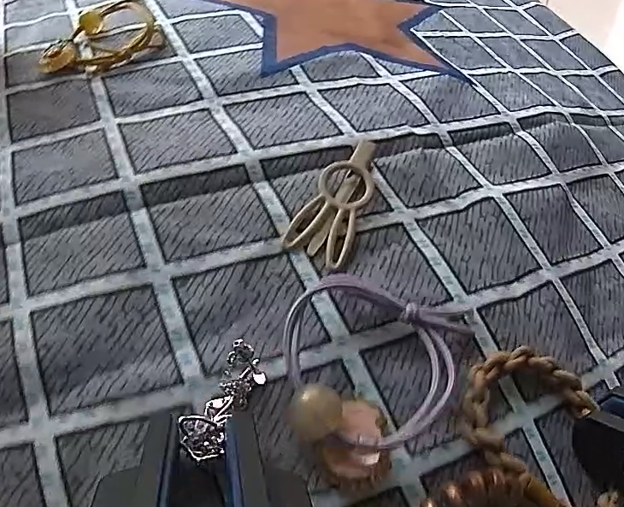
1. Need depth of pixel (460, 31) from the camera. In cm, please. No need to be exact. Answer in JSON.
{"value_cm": 29}
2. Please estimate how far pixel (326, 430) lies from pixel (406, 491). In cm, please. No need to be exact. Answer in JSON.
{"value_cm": 3}
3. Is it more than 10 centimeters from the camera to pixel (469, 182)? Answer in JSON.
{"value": true}
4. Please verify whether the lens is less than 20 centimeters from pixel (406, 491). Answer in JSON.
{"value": true}
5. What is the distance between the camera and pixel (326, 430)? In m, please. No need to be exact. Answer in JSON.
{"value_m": 0.12}
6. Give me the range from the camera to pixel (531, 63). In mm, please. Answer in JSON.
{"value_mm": 283}
